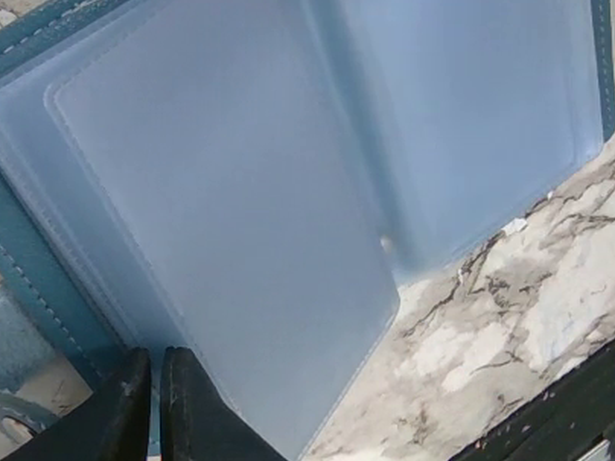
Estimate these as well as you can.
Say the depth of the spot at pixel (x=110, y=408). Use cm. A rough figure will do. Return JSON. Answer: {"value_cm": 10}
Which is nearest the camera out of the spot at pixel (x=393, y=113) and the spot at pixel (x=396, y=410)? Return JSON. Answer: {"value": "spot at pixel (x=393, y=113)"}
The spot at pixel (x=422, y=390) is how far from the camera, in cm? A rough figure will do. Return JSON. Answer: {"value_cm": 21}
Tell me which of the spot at pixel (x=55, y=368) and the spot at pixel (x=124, y=17) is more distant from the lens. Return JSON. Answer: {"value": "spot at pixel (x=55, y=368)"}
